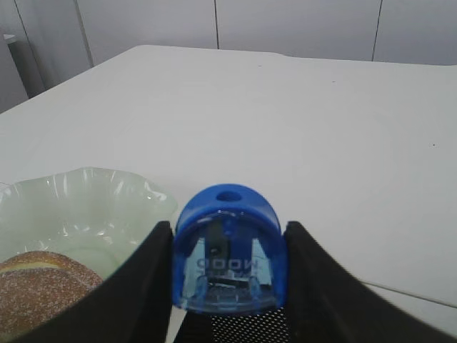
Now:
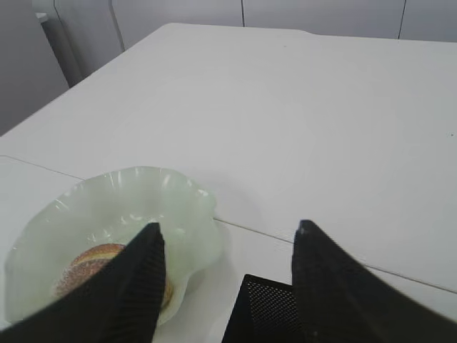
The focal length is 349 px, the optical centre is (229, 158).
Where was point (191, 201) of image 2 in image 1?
[148, 206]
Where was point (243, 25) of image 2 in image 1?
[217, 46]
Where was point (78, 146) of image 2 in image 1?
[26, 155]
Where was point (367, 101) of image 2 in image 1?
[343, 113]
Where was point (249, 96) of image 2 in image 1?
[220, 108]
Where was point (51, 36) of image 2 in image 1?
[19, 58]
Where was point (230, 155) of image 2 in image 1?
[198, 163]
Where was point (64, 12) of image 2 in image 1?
[33, 34]
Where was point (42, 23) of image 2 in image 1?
[9, 45]
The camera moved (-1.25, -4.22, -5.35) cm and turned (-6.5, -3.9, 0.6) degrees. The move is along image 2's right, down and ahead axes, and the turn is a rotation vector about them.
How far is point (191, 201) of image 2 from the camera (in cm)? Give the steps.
Same point in image 1: (148, 206)
Lens distortion: small
Without the rotation = (148, 206) rotated by (6.5, 3.9, -0.6) degrees = (174, 166)
Parallax in y = 166 - 201 = -35 px
Pixels from centre = 166 - 158 = 8 px
Depth = (focal length × move down - pixels from centre × move ahead) / parallax = (349 × (-4.22) - 8 × (-5.35)) / (-35) = (-1472.78 - (-42.8)) / (-35) = -1429.98 / (-35) = 40.9 cm
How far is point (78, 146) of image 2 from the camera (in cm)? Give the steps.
Same point in image 1: (26, 155)
Lens distortion: small
Without the rotation = (26, 155) rotated by (6.5, 3.9, -0.6) degrees = (55, 118)
Parallax in y = 118 - 146 = -28 px
Pixels from centre = 118 - 158 = -40 px
Depth = (focal length × move down - pixels from centre × move ahead) / parallax = (349 × (-4.22) - (-40) × (-5.35)) / (-28) = (-1472.78 - 214) / (-28) = -1686.78 / (-28) = 60.2 cm
